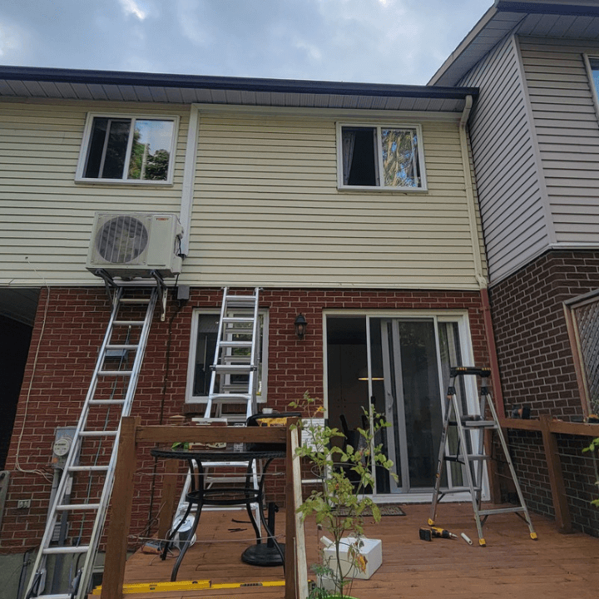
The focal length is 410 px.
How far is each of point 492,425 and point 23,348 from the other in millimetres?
7400

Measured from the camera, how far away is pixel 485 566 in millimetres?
2580

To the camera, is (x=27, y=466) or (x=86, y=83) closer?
(x=27, y=466)

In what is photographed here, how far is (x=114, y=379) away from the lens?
16.1ft

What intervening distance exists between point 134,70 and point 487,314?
571 cm

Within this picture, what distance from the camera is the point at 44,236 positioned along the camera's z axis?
557 centimetres

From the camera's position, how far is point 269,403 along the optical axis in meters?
4.81

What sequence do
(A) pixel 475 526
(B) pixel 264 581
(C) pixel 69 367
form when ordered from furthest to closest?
(C) pixel 69 367 → (A) pixel 475 526 → (B) pixel 264 581

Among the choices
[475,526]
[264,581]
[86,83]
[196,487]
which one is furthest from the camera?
[86,83]

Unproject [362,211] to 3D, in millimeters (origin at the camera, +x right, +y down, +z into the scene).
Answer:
(891, -1162, 5735)

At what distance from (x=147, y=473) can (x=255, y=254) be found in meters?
2.94

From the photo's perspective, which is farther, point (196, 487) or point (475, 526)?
point (196, 487)

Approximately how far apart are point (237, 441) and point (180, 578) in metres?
1.22

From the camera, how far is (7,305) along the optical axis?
6.04 metres

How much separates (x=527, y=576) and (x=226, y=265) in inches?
176

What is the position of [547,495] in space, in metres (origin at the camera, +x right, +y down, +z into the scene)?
(2.52, 1.99, 3.78)

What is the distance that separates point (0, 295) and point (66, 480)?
2916 millimetres

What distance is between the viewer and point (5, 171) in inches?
232

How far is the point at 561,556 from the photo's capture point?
8.91 feet

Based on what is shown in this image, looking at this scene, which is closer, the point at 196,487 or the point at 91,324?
the point at 196,487

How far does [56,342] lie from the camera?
16.6 ft

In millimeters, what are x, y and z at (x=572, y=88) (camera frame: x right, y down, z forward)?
(3304, -2496, 4996)

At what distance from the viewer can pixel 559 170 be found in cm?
454
